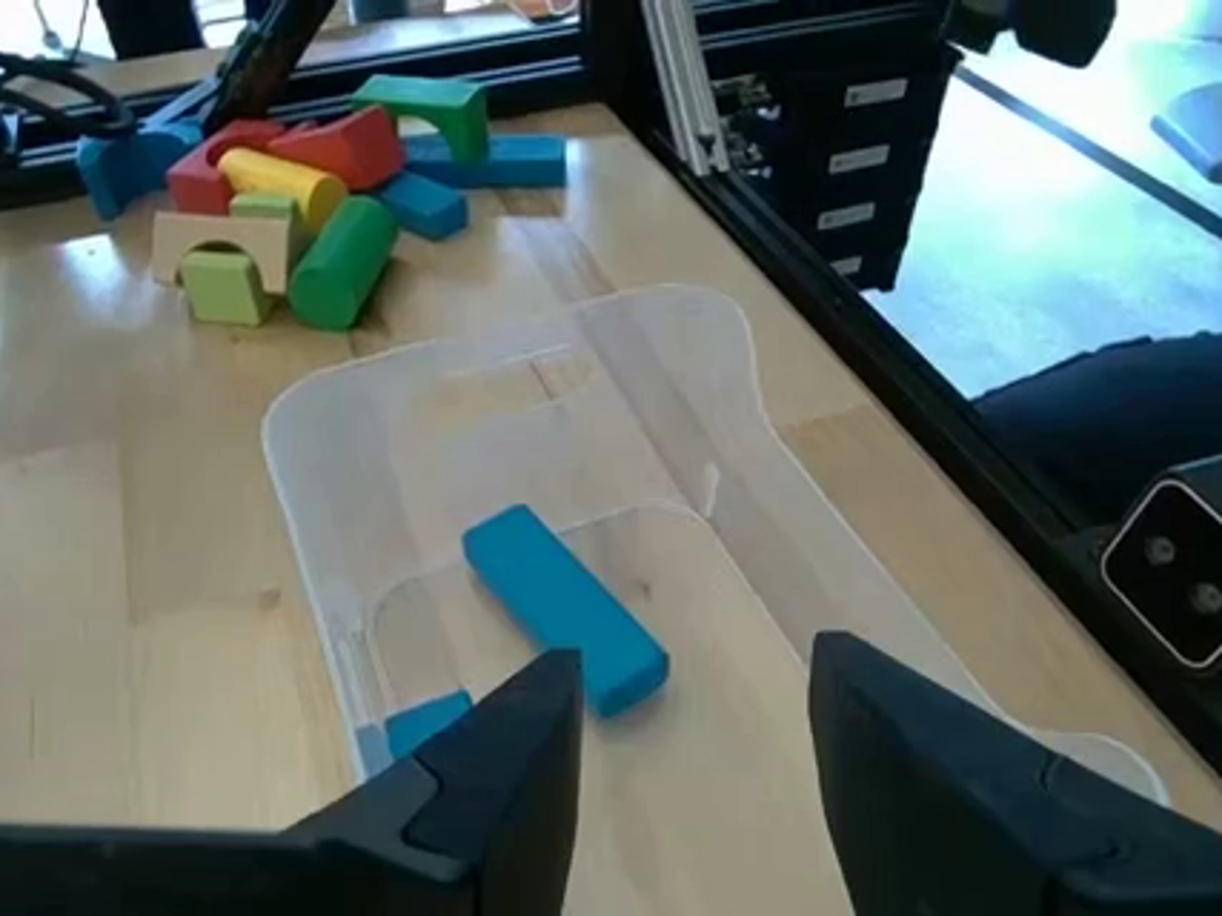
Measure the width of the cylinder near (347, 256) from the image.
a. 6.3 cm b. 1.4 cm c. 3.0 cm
c
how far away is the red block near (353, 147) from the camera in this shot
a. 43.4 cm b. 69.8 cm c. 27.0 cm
a
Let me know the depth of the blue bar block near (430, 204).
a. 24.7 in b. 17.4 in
b
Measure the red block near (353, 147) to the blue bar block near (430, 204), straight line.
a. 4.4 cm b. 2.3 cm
a
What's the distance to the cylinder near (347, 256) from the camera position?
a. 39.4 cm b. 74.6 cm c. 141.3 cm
a
